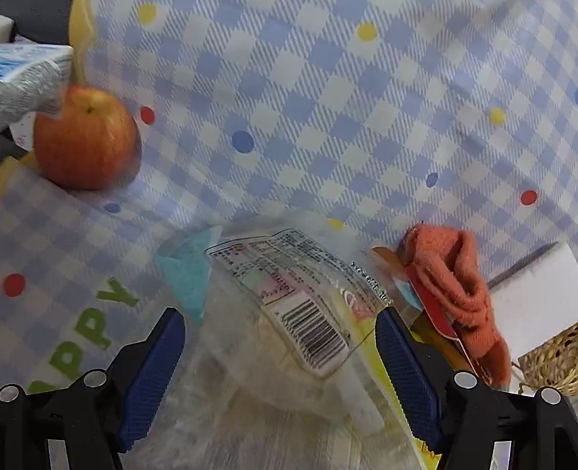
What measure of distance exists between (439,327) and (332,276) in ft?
0.25

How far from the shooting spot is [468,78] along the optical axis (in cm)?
16.5

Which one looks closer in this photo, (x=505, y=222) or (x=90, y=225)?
(x=90, y=225)

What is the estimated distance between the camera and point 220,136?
20.0 cm

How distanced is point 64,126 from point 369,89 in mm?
191

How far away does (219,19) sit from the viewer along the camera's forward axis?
0.502 feet

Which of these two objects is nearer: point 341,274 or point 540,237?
point 341,274

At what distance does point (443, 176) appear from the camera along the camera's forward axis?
208 millimetres

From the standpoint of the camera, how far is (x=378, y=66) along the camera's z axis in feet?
0.52

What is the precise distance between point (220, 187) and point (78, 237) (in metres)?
0.10

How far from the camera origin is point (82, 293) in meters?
0.15

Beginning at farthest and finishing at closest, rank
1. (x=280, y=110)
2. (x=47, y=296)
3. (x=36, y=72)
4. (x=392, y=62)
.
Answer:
1. (x=280, y=110)
2. (x=392, y=62)
3. (x=47, y=296)
4. (x=36, y=72)

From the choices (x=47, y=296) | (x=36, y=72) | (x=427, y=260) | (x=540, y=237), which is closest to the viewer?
(x=36, y=72)

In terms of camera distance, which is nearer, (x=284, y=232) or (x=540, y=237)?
(x=284, y=232)

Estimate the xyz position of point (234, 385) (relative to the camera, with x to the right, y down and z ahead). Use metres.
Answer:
(-0.026, 0.074, 0.145)

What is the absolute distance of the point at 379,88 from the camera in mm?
166

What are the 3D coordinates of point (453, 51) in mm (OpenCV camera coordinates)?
(102, -111, 156)

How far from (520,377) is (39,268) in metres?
0.40

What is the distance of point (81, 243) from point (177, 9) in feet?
0.51

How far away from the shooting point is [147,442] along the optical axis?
0.349 feet

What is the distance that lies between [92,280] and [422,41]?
228mm

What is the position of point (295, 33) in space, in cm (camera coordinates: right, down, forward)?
(0.4, -10.9, 15.1)

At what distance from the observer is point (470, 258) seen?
0.21m
